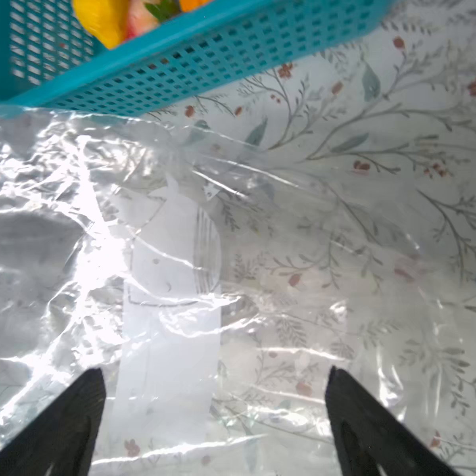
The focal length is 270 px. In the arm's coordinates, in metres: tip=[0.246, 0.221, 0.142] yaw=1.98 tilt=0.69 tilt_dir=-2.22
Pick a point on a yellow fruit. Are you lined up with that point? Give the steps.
Yellow fruit: pixel (101, 15)
Going straight down, the gripper lands at: (275, 316)
Offset right in the picture ≈ -0.156 m
Offset up in the picture ≈ 0.273 m
Picture right, in the arm's axes = (cos(yaw), sin(yaw)) = (cos(1.98), sin(1.98)) = (-0.398, 0.917)
Picture up, in the arm's axes = (-sin(yaw), cos(yaw)) = (-0.917, -0.398)
Move = offset right × picture right + offset up × picture up = -0.156 × (-0.398, 0.917) + 0.273 × (-0.917, -0.398) = (-0.188, -0.252) m
Goal = tip + move = (0.246, 0.221) + (-0.188, -0.252) = (0.058, -0.031) m
Distance to move = √((-0.188)² + (-0.252)²) = 0.314 m
Lined up (within 0.02 m)? 0.314 ≥ 0.02, so no
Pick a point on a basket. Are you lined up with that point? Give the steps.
Basket: pixel (48, 66)
Going straight down, the gripper lands at: (275, 316)
Offset right in the picture ≈ -0.207 m
Offset up in the picture ≈ 0.225 m
Picture right, in the arm's axes = (cos(yaw), sin(yaw)) = (cos(1.98), sin(1.98)) = (-0.398, 0.917)
Picture up, in the arm's axes = (-sin(yaw), cos(yaw)) = (-0.917, -0.398)
Move = offset right × picture right + offset up × picture up = -0.207 × (-0.398, 0.917) + 0.225 × (-0.917, -0.398) = (-0.124, -0.279) m
Goal = tip + move = (0.246, 0.221) + (-0.124, -0.279) = (0.122, -0.058) m
Distance to move = √((-0.124)² + (-0.279)²) = 0.305 m
Lined up (within 0.02 m)? 0.305 ≥ 0.02, so no
